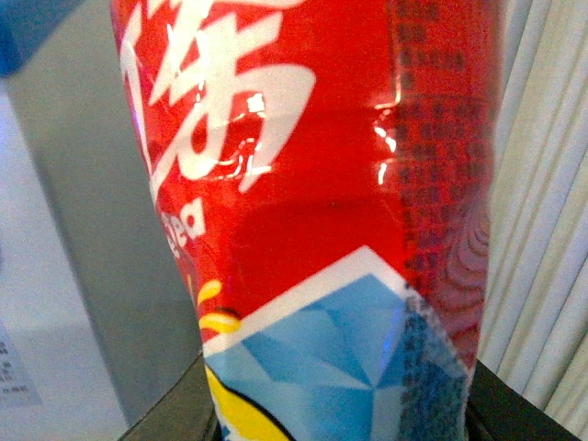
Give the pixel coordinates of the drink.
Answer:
(312, 183)

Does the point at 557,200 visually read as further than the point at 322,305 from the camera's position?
Yes

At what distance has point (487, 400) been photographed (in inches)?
2.57

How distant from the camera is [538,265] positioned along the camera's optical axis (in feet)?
1.460

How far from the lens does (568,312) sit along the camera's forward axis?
1.363 feet

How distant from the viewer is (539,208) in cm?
43.5

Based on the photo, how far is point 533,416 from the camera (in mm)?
62

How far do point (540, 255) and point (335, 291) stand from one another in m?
0.484

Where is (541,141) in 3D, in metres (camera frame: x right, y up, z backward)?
(0.289, 0.098, -0.423)

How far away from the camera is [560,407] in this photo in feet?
1.453

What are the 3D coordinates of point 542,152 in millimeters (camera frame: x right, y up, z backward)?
(290, 84, -424)

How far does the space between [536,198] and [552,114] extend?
9.8 cm

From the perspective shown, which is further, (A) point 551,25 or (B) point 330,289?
(A) point 551,25

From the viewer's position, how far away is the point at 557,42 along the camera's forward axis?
0.394m

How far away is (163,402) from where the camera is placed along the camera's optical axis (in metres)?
0.064

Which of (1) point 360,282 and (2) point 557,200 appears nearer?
(1) point 360,282

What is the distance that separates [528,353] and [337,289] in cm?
53.8
